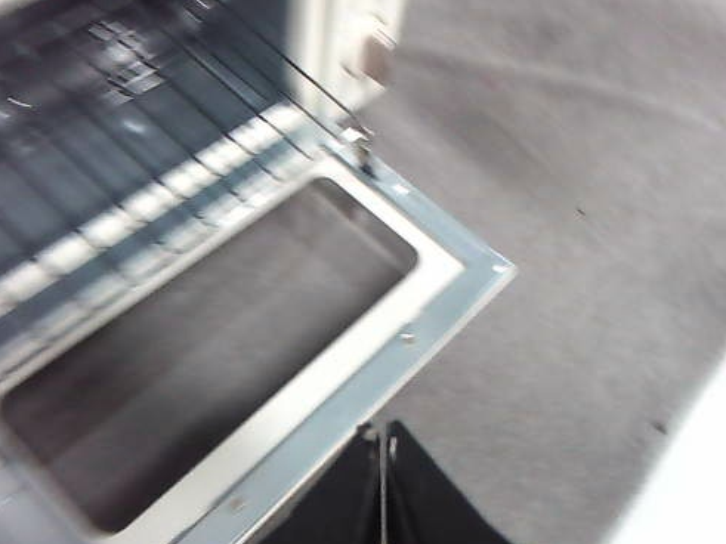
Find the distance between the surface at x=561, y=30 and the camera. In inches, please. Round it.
approx. 23 in
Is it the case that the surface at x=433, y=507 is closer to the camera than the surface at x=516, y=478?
yes
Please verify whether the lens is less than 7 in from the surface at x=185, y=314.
no
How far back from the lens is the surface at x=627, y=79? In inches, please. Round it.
approx. 22 in
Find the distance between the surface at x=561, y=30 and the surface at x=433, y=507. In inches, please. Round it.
approx. 23 in
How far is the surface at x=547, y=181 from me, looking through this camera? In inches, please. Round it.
approx. 19 in
